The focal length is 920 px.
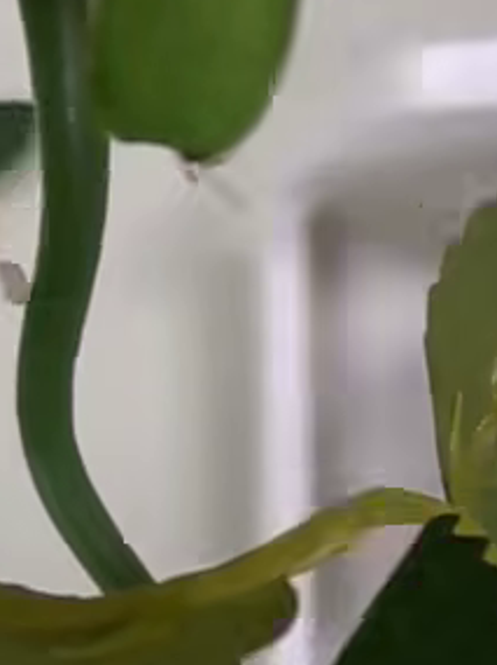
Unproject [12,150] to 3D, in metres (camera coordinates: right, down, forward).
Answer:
(-0.081, -0.062, 0.319)

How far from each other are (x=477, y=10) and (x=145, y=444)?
0.187 m

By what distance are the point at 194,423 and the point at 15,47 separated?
0.476 feet

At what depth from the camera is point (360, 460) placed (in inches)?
12.57

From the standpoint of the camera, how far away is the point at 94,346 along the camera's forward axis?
0.326 m

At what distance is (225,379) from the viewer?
0.324m

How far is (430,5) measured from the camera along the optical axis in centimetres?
31.9

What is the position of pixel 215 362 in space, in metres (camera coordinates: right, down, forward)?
(-0.012, 0.011, 0.324)

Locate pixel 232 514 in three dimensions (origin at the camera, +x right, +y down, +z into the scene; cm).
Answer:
(-0.6, 6.5, 32.6)

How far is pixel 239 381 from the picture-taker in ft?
1.064

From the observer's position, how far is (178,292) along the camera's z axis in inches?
12.76

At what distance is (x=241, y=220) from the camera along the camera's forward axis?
12.71 inches

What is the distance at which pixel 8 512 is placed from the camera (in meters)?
0.328

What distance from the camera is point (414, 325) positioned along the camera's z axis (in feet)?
1.042
